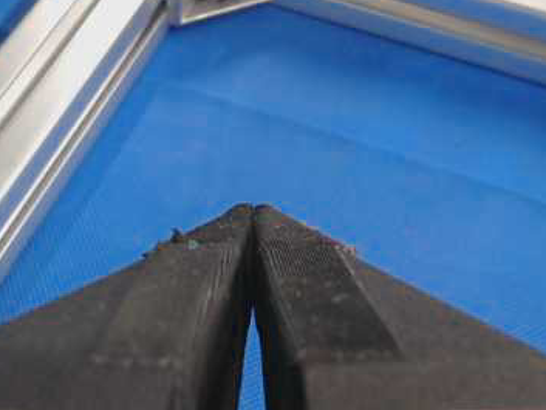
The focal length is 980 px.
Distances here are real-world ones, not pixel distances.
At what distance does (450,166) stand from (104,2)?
0.378 ft

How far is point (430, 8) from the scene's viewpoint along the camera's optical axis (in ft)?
1.029

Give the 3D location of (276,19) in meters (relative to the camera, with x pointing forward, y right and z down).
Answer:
(0.330, 0.001, -0.062)

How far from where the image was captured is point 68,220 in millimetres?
273

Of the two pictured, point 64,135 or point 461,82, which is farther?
point 461,82

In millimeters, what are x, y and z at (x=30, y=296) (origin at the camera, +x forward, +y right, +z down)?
(257, -64, 24)

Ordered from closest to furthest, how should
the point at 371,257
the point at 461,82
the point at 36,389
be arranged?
the point at 36,389, the point at 371,257, the point at 461,82

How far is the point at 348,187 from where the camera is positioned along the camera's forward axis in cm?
28.8

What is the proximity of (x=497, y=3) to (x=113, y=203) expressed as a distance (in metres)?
0.129

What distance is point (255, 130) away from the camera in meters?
0.299

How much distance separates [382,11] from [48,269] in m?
0.136

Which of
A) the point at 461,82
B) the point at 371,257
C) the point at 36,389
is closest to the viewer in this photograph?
the point at 36,389

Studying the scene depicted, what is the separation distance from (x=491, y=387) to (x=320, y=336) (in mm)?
17

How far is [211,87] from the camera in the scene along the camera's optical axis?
1.012 ft

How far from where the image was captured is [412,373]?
0.075 m

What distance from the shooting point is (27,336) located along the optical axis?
0.082 meters

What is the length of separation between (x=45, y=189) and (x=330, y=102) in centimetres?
9.3

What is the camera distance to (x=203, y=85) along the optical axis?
0.309m

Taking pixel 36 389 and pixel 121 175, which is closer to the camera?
pixel 36 389

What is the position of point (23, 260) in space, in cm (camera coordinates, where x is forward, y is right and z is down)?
(26.3, -6.7, 1.5)

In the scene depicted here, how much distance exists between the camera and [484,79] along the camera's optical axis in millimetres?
319

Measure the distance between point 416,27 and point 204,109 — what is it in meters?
0.073

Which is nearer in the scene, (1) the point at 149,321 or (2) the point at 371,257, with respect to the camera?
(1) the point at 149,321
